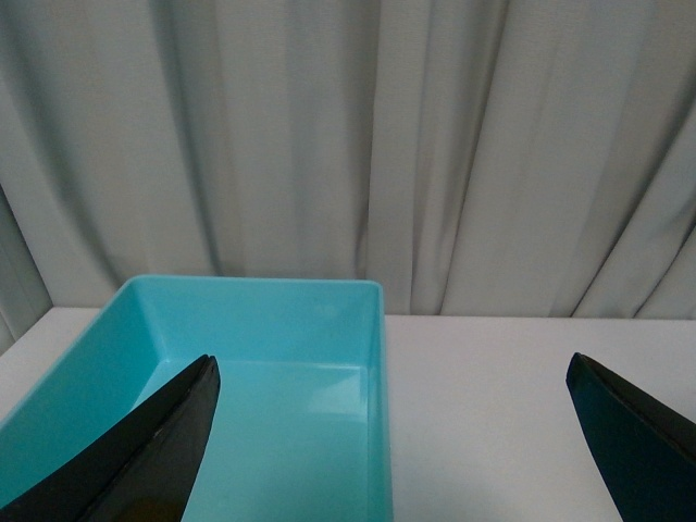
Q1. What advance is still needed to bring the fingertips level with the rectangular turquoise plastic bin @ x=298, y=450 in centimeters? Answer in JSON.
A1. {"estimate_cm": 16.6}

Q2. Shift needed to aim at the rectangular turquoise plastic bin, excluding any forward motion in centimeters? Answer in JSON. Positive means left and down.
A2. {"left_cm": 5.1, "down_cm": 25.3}

